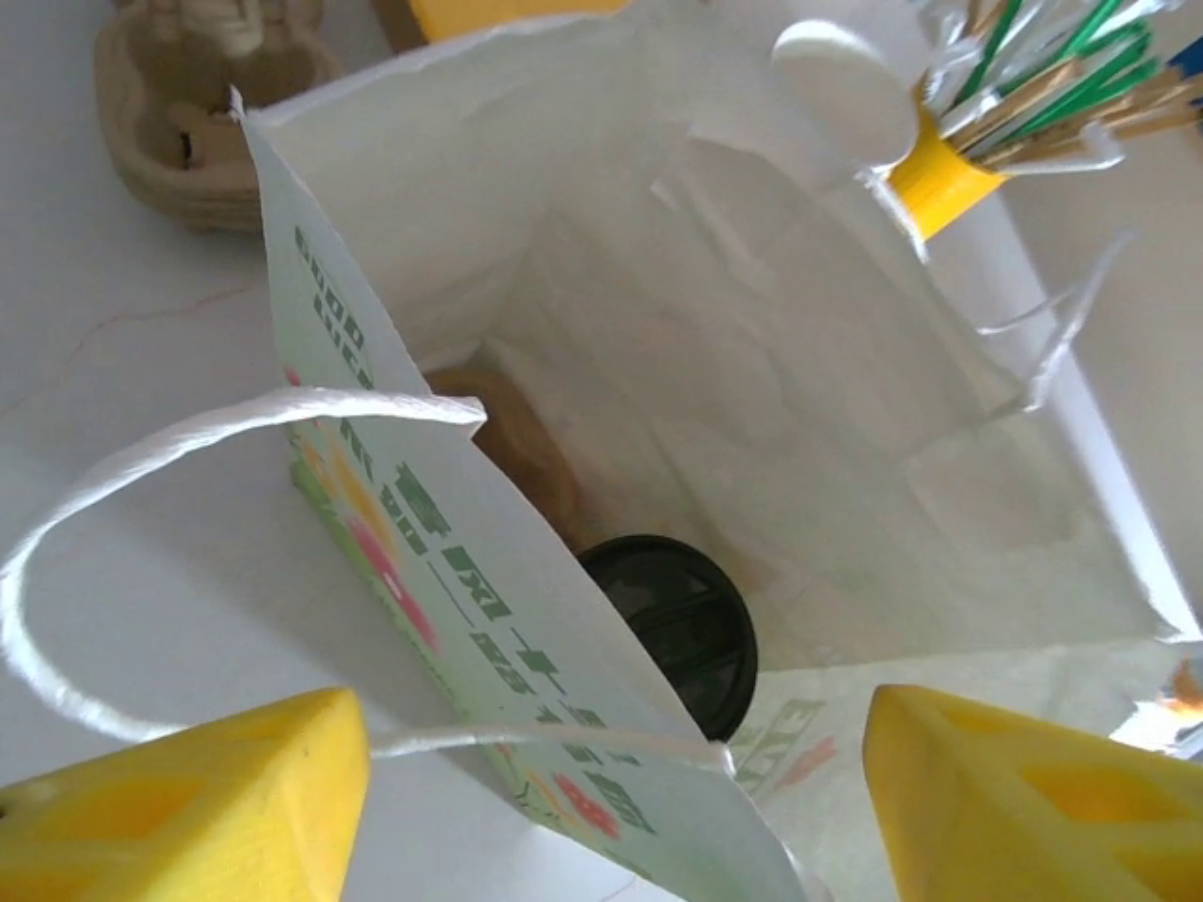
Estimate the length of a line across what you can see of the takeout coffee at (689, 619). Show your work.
Real span: about 7.8 cm
Endpoints: (629, 535), (751, 704)
Span in pixels = sqrt((751 - 629)^2 + (704 - 535)^2) = 208 px
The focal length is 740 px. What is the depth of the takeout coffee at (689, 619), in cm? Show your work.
Depth = focal length * real span / span in pixels = 740 * 7.8 / 208 = 27.8 cm
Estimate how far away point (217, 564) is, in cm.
34.0
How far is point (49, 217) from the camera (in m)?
0.36
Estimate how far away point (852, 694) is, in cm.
26.8
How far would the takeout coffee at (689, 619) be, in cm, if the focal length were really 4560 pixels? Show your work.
Depth = focal length * real span / span in pixels = 4560 * 7.8 / 208 = 171.0 cm
